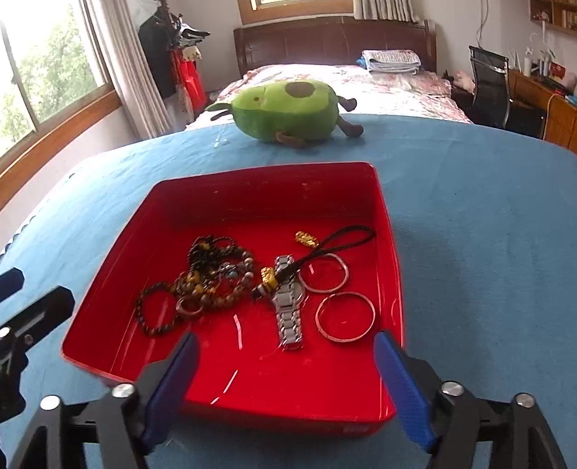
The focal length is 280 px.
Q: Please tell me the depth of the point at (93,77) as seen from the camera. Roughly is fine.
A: 1397 mm.
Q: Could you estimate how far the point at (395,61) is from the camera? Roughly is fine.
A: 1702 mm.
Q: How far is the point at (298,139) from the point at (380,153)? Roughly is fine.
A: 127 mm.
